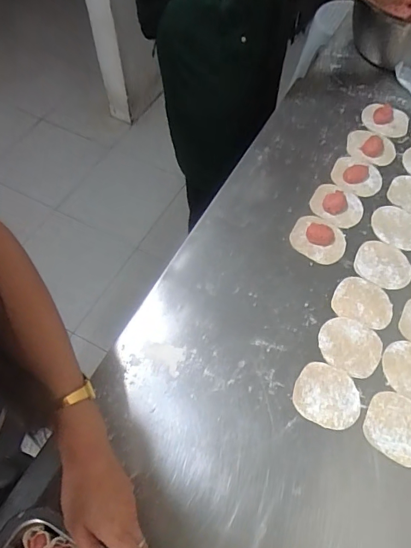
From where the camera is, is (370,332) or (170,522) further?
(370,332)

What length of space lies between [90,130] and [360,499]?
1949 mm

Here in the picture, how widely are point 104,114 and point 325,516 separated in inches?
76.97

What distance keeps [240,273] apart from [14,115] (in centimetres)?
183.2

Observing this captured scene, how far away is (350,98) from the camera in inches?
33.73

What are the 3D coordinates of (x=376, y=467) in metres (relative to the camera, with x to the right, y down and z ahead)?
(0.203, 0.230, 0.502)

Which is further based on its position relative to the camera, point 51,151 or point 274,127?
point 51,151

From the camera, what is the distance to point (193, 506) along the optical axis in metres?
0.486

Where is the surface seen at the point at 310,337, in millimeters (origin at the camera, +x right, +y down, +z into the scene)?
(147, 88, 590)

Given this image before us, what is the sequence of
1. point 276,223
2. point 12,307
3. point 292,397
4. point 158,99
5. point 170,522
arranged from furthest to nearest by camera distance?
point 158,99, point 276,223, point 292,397, point 170,522, point 12,307

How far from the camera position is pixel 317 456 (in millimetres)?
508

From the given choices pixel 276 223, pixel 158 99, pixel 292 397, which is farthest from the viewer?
pixel 158 99

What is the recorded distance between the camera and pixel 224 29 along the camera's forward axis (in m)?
0.849

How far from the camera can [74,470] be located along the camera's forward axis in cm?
40.4

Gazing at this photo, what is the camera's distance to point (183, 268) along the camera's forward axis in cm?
64.6

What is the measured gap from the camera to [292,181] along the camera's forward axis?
0.741 metres

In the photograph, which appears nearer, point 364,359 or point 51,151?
point 364,359

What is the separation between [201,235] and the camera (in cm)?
68.7

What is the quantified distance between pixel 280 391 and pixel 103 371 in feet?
0.768

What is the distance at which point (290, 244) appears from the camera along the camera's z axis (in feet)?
2.231

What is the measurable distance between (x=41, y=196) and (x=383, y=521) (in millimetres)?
1999

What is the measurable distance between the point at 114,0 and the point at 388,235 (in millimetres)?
1521

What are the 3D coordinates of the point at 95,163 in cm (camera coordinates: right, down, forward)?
(-51.0, -51.2, 196.8)
